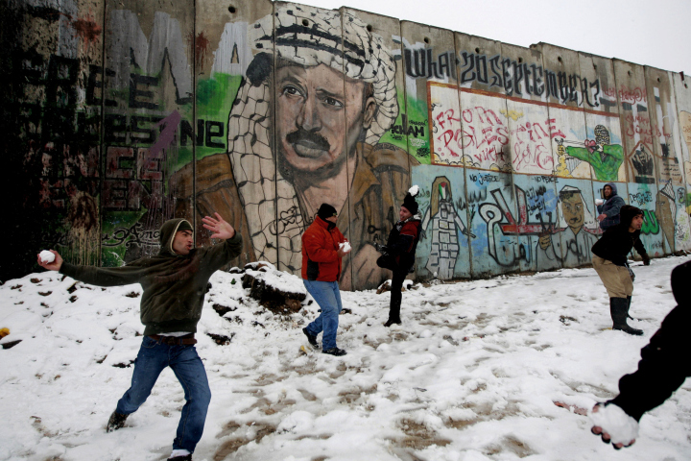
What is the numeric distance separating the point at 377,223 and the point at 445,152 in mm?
2554

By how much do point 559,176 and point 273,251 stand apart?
8.07 metres

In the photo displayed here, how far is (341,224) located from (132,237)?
152 inches

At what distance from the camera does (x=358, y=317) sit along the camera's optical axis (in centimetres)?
610

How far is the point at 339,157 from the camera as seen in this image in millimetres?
8172

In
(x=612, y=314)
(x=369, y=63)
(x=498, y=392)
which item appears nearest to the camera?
(x=498, y=392)

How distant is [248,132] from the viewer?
754 centimetres

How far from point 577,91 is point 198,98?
10278 mm

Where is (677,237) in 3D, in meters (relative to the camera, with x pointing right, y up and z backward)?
(10.28, -0.22, -11.95)

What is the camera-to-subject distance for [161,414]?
3049 millimetres

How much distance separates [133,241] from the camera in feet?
21.8

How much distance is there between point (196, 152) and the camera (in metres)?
7.16

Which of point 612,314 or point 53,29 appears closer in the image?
point 612,314

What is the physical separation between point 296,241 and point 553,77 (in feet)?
28.6

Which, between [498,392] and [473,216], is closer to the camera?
[498,392]

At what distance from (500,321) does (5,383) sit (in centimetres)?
551

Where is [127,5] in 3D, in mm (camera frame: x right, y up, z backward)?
(-3950, 4071, -6969)

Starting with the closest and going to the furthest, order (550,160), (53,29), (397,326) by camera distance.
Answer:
(397,326), (53,29), (550,160)

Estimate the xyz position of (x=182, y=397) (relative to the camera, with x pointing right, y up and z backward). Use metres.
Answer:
(-1.45, -1.48, -3.42)

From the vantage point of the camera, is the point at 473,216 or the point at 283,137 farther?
the point at 473,216

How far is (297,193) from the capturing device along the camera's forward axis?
25.5ft

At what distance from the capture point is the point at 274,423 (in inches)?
112

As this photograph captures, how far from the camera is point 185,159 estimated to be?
23.2ft
